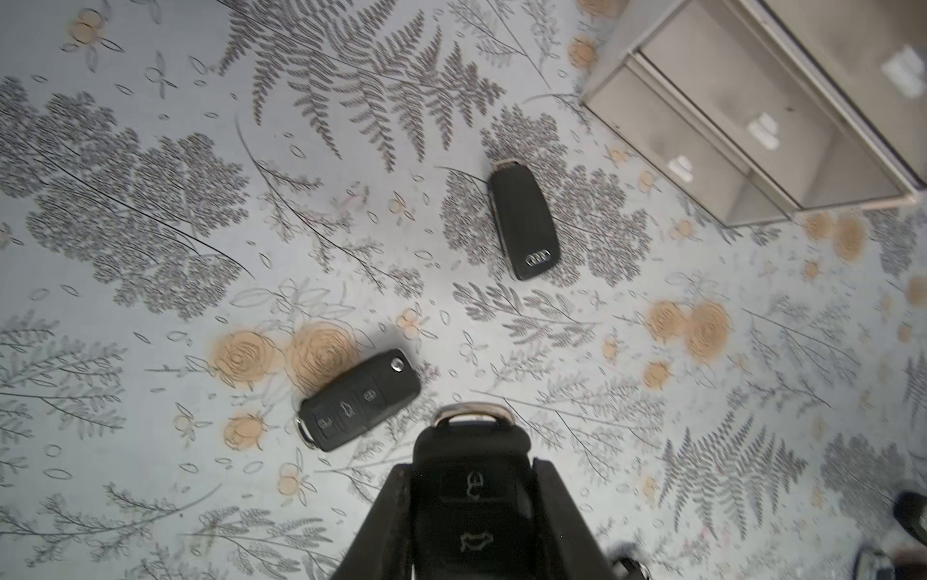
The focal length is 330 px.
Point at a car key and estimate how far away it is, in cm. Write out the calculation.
Position in the image: (381, 385)
Edge pixels: (301, 436), (411, 366)
Size in pixels = √((411 - 301)² + (436 - 366)²) = 130 px
Actual size ≈ 7.1 cm
Depth = focal length · actual size / size in pixels = 330 · 7.1 / 130 = 18.0 cm
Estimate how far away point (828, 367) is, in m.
0.293
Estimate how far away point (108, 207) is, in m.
0.164
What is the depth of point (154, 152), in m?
0.168
